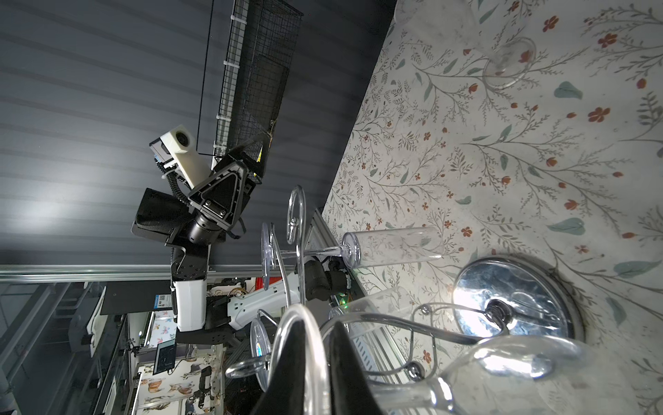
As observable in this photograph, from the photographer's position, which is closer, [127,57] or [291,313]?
[291,313]

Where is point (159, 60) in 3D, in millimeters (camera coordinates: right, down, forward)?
(-370, -309, 537)

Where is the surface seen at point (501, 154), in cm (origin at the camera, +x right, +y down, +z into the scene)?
(27.9, -6.8, 35.4)

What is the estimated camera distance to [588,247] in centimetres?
26.6

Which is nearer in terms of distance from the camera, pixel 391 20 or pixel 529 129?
pixel 529 129

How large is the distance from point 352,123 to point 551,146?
54.4 cm

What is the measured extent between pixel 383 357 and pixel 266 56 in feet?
2.33

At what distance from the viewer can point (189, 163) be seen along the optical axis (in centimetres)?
33.2

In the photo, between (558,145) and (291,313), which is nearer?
(291,313)

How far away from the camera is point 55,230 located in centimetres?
63.6

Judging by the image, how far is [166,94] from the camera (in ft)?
1.88

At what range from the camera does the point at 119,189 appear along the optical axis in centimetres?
64.0

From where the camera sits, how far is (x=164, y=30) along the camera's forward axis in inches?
20.30

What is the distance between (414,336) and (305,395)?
46.5 centimetres

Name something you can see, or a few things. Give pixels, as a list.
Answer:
- monitor [165,355]

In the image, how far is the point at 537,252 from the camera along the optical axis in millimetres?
305

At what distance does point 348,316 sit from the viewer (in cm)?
41.1

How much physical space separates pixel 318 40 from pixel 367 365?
0.79m
